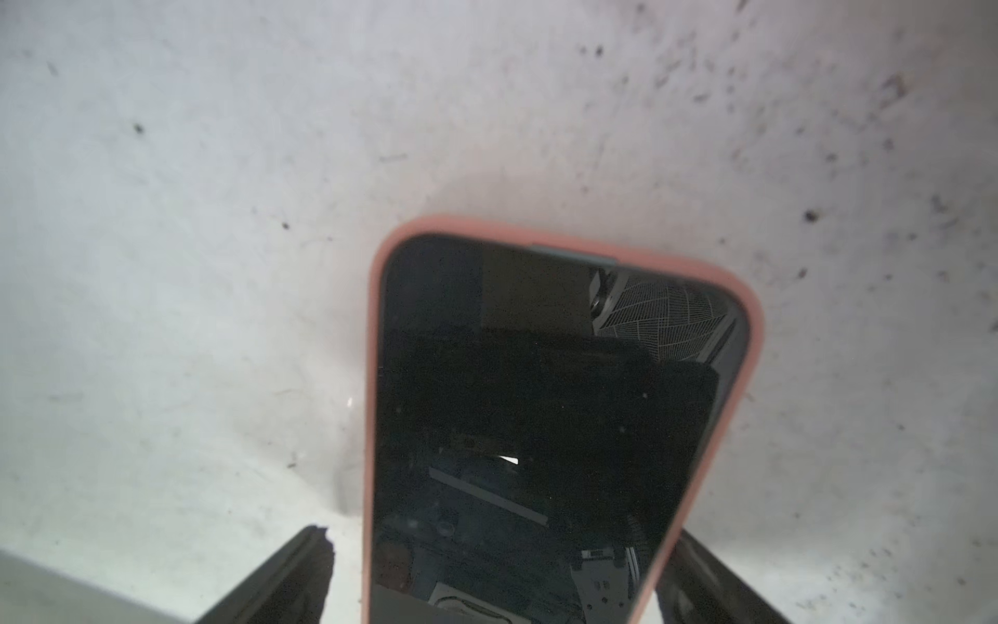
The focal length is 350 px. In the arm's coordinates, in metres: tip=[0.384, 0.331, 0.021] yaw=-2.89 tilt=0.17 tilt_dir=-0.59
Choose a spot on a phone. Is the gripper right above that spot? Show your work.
Phone: pixel (539, 406)
Going straight down, the gripper lands at: (495, 524)
Gap right in the image ≈ 0.010 m
Gap up in the image ≈ 0.038 m
Image right, in the arm's axes = (cos(yaw), sin(yaw)) = (cos(-2.89), sin(-2.89)) = (-0.969, -0.249)
Image up, in the arm's axes = (-sin(yaw), cos(yaw)) = (0.249, -0.969)
Move = gap right × image right + gap up × image up = 0.010 × (-0.969, -0.249) + 0.038 × (0.249, -0.969) = (0.000, -0.039) m
Target = tip + move = (0.384, 0.331) + (0.000, -0.039) = (0.384, 0.292) m
Length of the move = √(0.000² + (-0.039)²) = 0.039 m
Lined up (within 0.02 m)? 0.039 ≥ 0.02, so no
